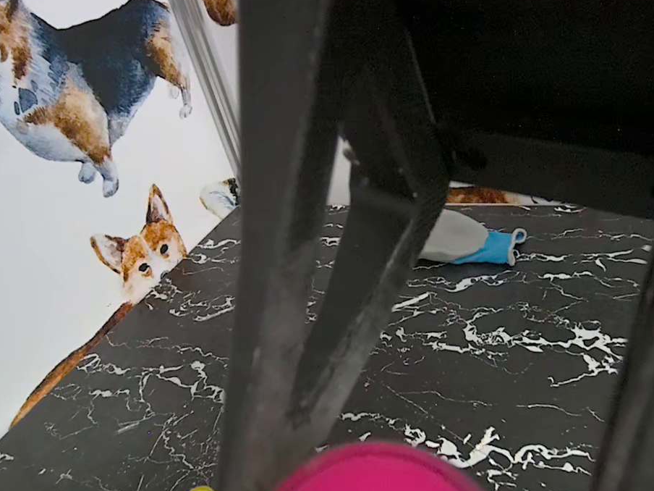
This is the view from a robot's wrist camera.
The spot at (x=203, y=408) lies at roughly 53.3 cm from the camera.
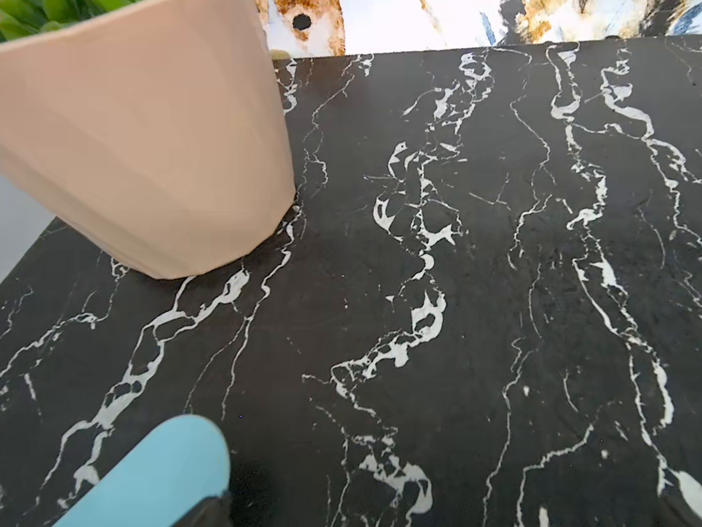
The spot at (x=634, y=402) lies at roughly 14.9 cm from the camera.
